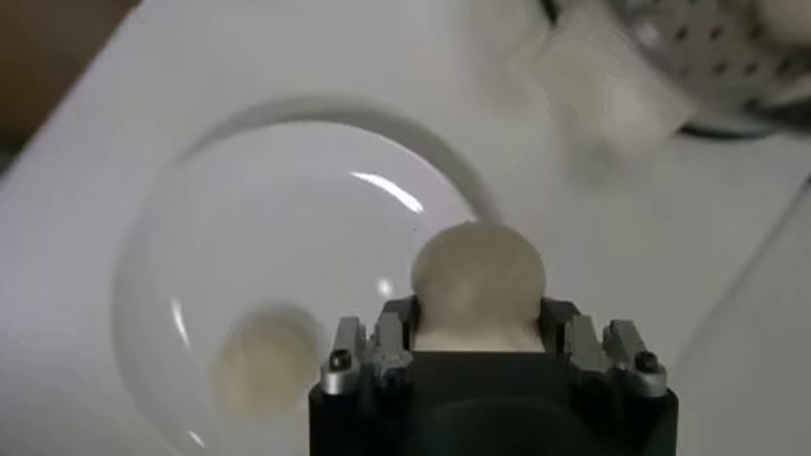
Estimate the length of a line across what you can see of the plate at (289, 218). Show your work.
Physical size ~ 29.9 cm
Edges: (154, 425), (365, 132)
Apparent size = sqrt((365 - 154)**2 + (425 - 132)**2) = 361 px
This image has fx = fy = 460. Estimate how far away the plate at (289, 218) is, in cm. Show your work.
Depth = focal length * physical size / apparent size = 460 * 29.9 / 361 = 38.1 cm
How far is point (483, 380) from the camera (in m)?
0.150
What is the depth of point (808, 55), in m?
0.300
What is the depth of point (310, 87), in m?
0.382
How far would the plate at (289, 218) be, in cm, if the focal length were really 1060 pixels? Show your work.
Depth = focal length * physical size / apparent size = 1060 * 29.9 / 361 = 87.8 cm
